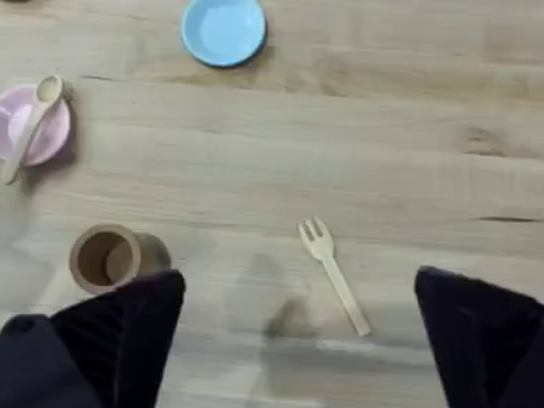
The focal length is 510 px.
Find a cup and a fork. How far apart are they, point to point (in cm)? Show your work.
Cup: pixel (107, 258), depth ≈ 43.3 cm
Fork: pixel (334, 275), depth ≈ 45.0 cm
Gap in the image plane ≈ 19.4 cm
Depth gap = 45.0 - 43.3 = 1.7 cm
Total distance = √(gap in the image plane² + depth gap²) = √(19.4² + 1.7²) = 19.5 cm
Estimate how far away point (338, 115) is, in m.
0.47
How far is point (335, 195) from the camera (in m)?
0.46
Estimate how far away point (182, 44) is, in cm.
49.1
